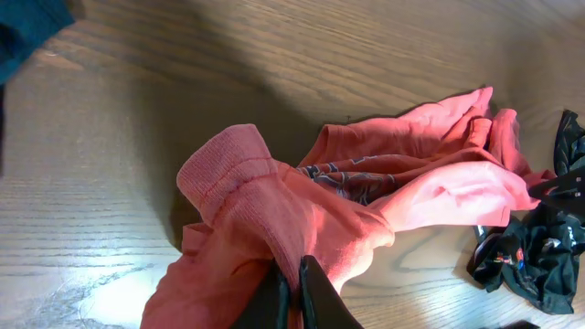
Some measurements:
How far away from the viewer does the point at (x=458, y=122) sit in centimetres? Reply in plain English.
In this image, the depth of the point at (x=458, y=122) is roughly 47.2 centimetres.
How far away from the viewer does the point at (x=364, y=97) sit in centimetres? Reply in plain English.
In this image, the depth of the point at (x=364, y=97) is roughly 40.0 centimetres.
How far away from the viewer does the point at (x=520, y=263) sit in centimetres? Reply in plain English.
In this image, the depth of the point at (x=520, y=263) is roughly 51.5 centimetres.
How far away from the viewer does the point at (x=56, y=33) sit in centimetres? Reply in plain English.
In this image, the depth of the point at (x=56, y=33) is roughly 25.3 centimetres.
